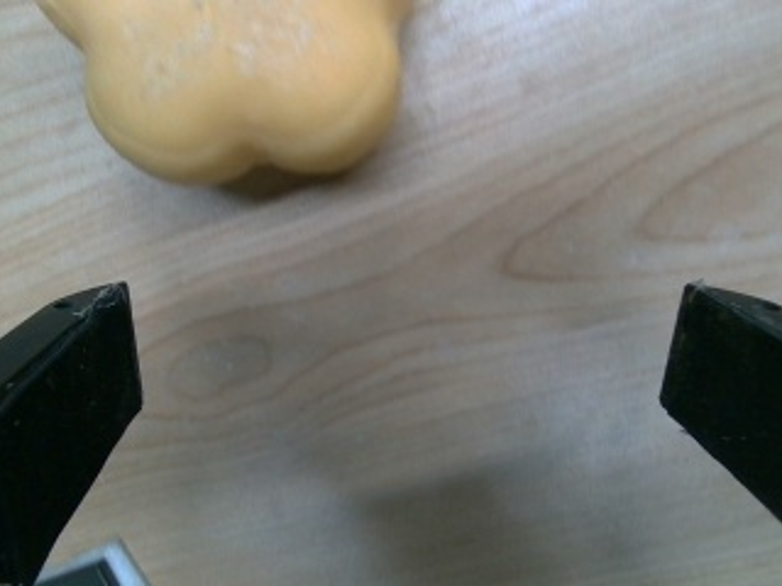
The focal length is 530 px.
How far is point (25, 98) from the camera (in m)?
0.113
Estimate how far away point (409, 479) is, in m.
0.121
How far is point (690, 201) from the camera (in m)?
0.106
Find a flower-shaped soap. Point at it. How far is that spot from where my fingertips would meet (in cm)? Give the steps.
Where the fingertips would meet: pixel (392, 302), depth: about 11.2 cm
Flower-shaped soap: pixel (238, 84), depth: about 7.6 cm
Forward = object depth - fingertip depth = 7.6 - 11.2 = -3.6 cm
Right of the fingertips: about -2.5 cm
Down from the fingertips: about -3.2 cm
Straight-line distance = sqrt(forward^2 + right^2 + down^2) = sqrt((-3.6)^2 + (-2.5)^2 + (-3.2)^2) = 5.4 cm
